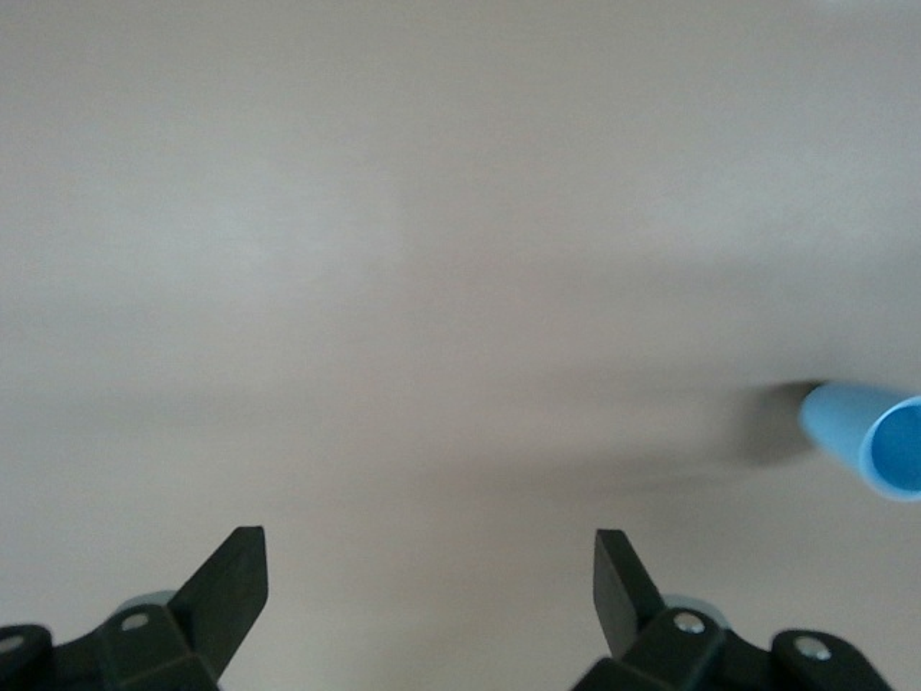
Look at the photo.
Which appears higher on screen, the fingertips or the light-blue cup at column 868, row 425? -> the light-blue cup at column 868, row 425
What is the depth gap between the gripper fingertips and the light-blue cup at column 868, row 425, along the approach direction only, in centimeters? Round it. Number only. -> 25
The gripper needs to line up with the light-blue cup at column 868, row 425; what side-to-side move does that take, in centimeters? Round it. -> right: 31
